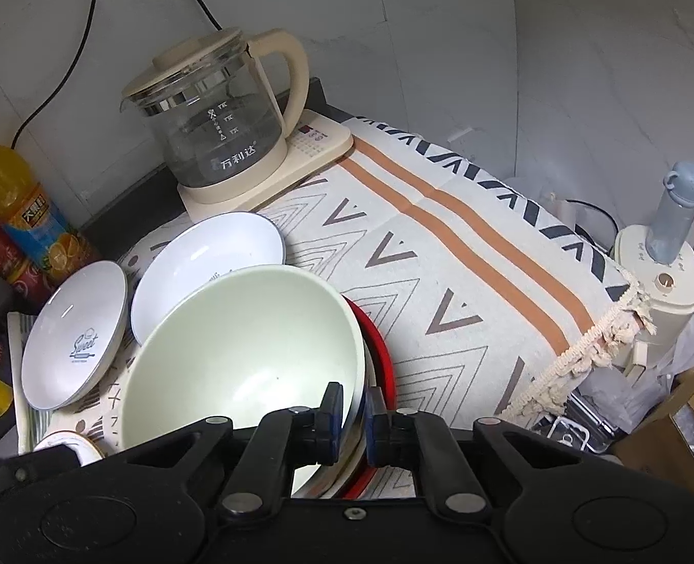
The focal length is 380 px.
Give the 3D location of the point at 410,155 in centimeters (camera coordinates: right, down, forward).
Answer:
(7.2, -14.6, 41.8)

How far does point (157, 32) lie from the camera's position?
378mm

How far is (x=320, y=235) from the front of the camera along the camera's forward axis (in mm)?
370

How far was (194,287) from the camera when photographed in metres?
0.368

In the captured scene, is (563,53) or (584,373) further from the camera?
(563,53)

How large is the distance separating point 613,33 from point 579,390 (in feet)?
2.400

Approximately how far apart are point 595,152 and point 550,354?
2.424 feet

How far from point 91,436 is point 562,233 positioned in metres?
0.486

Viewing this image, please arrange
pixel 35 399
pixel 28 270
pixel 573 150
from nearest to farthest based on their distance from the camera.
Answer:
pixel 35 399 < pixel 28 270 < pixel 573 150

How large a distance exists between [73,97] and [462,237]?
50.7 cm

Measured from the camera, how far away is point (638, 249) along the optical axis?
0.542 metres

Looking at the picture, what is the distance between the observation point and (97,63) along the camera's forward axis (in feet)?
1.164

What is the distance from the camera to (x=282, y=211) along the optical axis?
1.328 ft

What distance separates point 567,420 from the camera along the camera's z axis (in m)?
0.640

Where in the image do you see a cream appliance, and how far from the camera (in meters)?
(660, 271), 0.501 meters

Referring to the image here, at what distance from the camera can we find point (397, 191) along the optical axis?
1.260 ft

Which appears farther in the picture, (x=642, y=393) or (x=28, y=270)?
(x=642, y=393)

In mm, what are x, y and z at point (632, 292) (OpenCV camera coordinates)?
(244, 5, 260)
